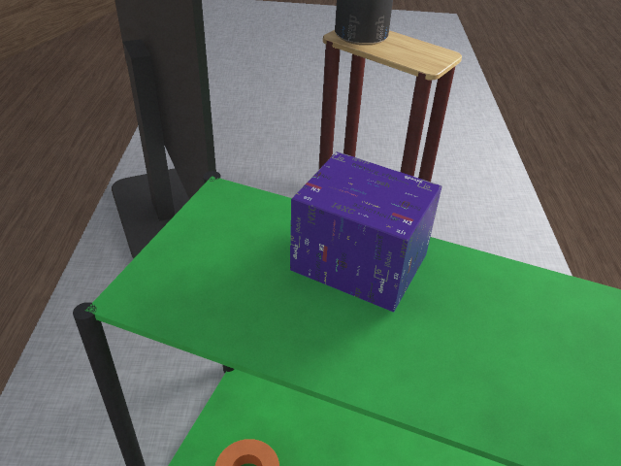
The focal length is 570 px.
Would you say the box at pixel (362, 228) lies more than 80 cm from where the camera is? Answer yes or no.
No
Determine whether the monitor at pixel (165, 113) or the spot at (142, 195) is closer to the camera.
monitor at pixel (165, 113)
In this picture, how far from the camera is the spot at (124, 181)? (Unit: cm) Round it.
99
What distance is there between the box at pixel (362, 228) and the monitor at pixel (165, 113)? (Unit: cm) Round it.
47
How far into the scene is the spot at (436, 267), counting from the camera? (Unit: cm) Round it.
45
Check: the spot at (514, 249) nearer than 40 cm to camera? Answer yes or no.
No
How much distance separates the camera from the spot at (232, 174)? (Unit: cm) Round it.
104
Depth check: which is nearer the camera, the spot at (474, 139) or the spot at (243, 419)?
spot at (243, 419)
